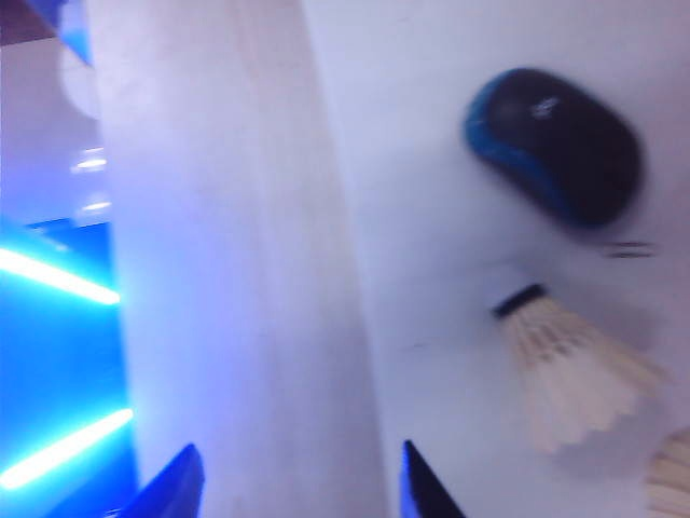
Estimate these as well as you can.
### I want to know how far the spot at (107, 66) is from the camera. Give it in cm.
34.0 cm

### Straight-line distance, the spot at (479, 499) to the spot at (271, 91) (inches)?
11.0 in

